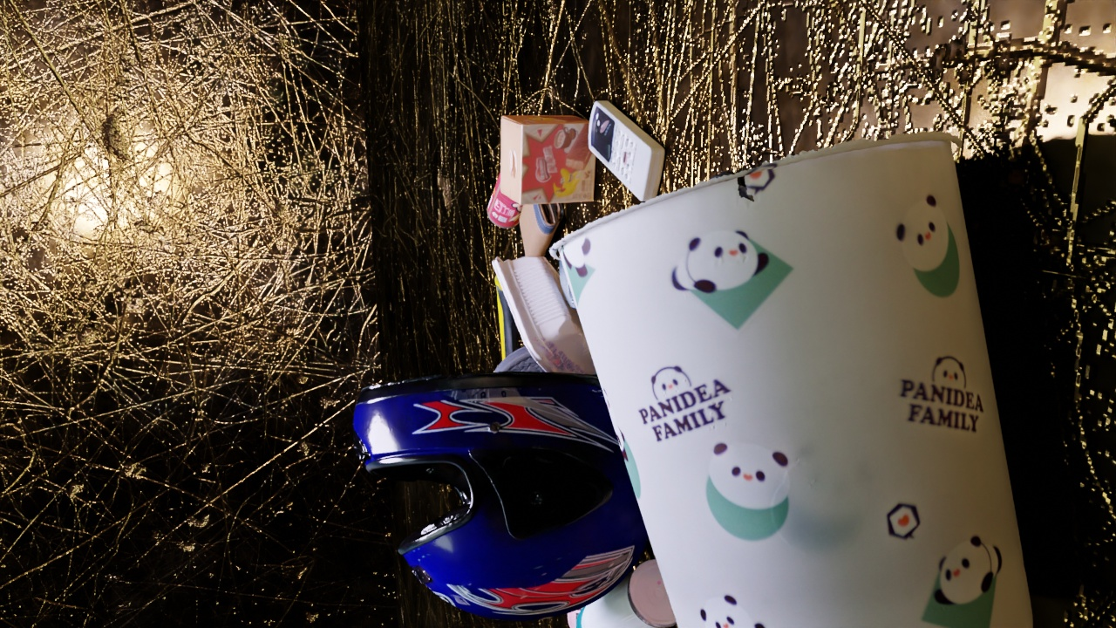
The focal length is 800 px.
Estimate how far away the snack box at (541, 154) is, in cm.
94.6
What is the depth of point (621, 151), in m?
0.828
